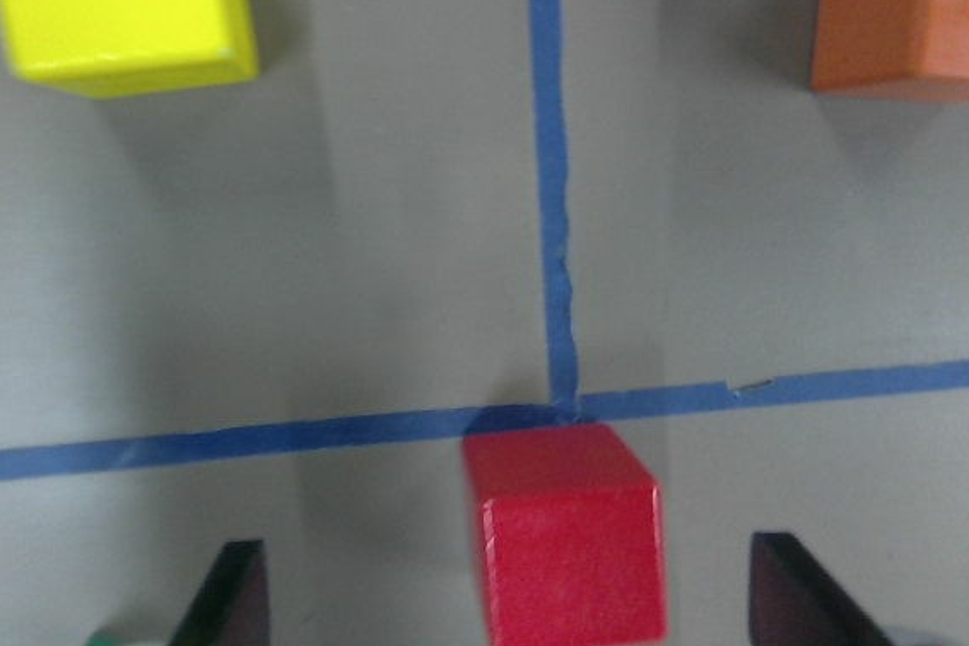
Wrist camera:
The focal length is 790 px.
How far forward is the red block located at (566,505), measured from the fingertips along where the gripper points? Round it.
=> 5 cm ahead.
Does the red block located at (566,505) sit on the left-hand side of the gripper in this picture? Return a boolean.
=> false
